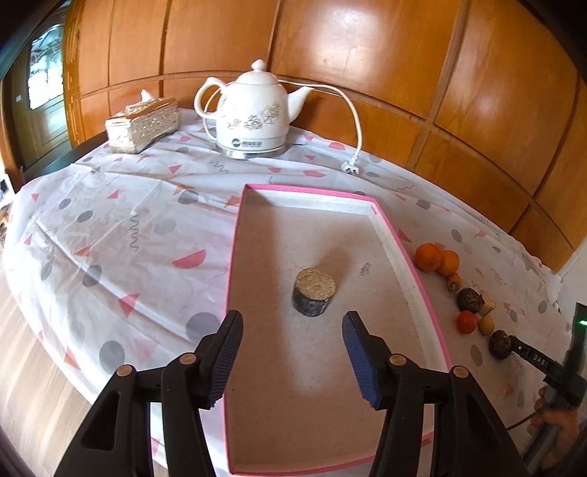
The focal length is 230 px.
### What distance is the silver tissue box located at (141, 124) from the camera at?
35.7 centimeters

### Depth estimate for the white kettle located at (253, 113), please.
33.7 centimeters

### If I'm looking through this camera, how far away is the pink-rimmed tray located at (232, 257)?
19.4 centimeters

### Roughly how far is the pink-rimmed tray located at (232, 257) from the white kettle located at (253, 113) in the actual scene?
29.0 centimeters

### Report the point-to-point distance between the surface at (164, 113) and the silver tissue box located at (141, 124).
7.5 centimeters

### Where along the depth axis is the surface at (291, 183), counting from the camera?
32.8 centimeters

### I need to know: is the surface at (333, 395) over 9 centimeters from the camera?
yes

